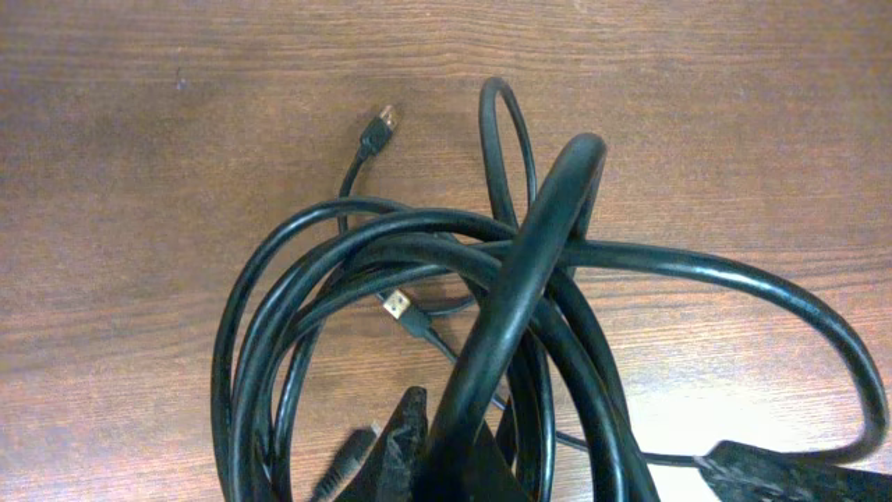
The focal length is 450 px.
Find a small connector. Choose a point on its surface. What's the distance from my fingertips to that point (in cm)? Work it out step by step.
Where the fingertips would meet: at (442, 412), depth ≈ 9.5 cm
Small connector: at (382, 126), depth ≈ 29.6 cm
Ahead = object depth - fingertip depth = 29.6 - 9.5 = 20.1 cm
Right of the fingertips ≈ -4.1 cm
Down from the fingertips ≈ -11.6 cm
Straight-line distance = √(ahead² + right² + down²) = √(20.1² + (-4.1)² + (-11.6)²) = 23.6 cm
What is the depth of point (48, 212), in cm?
26.2
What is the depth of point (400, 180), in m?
0.295
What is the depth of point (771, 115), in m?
0.343
